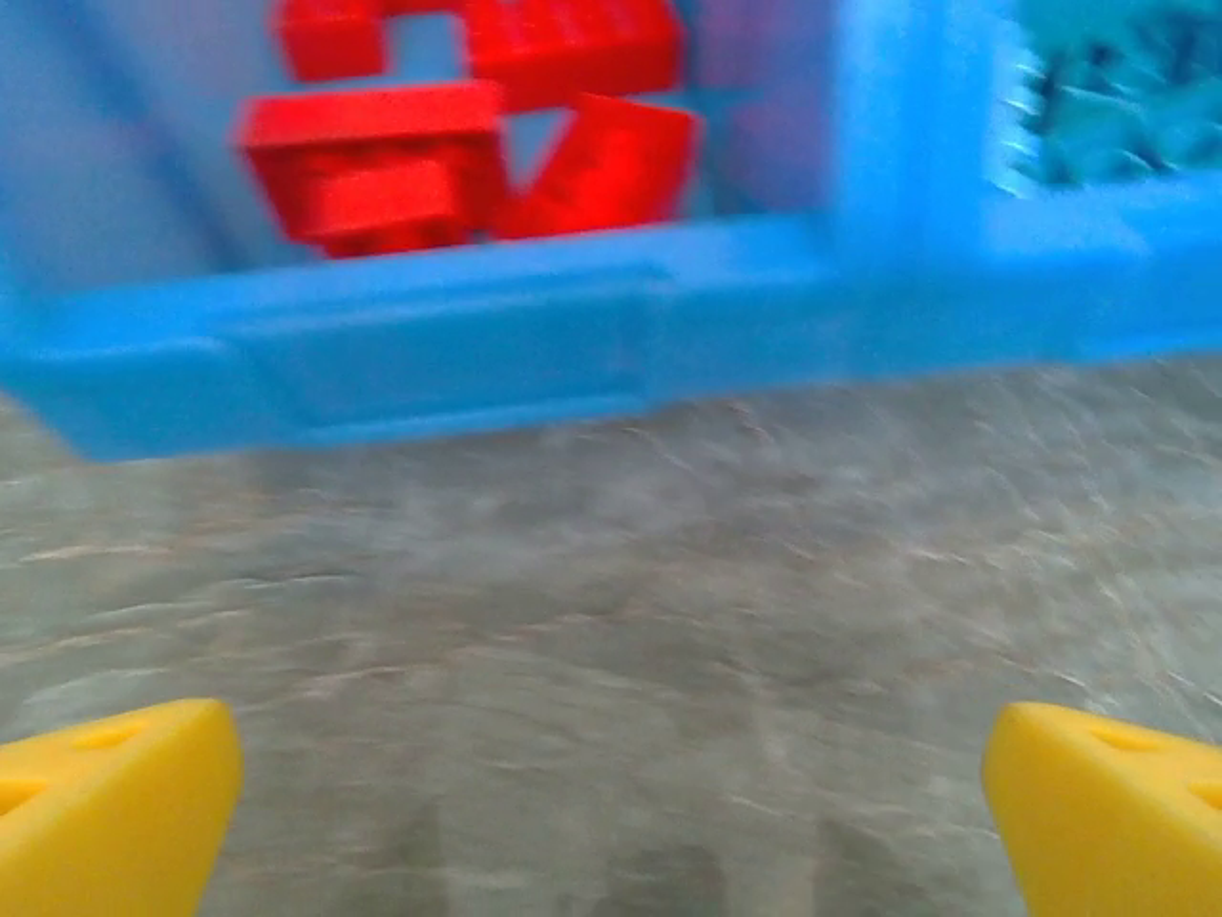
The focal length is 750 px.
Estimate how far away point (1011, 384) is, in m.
0.175
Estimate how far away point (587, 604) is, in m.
0.152
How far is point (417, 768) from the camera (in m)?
0.137
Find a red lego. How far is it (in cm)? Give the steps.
Location: (333, 39)
Edge pixels: (279, 41), (384, 41)
Span in pixels = 384 - 279 = 105 px
Actual span ≈ 3.2 cm
Distance = focal length × actual span / span in pixels = 750 × 3.2 / 105 = 22.9 cm
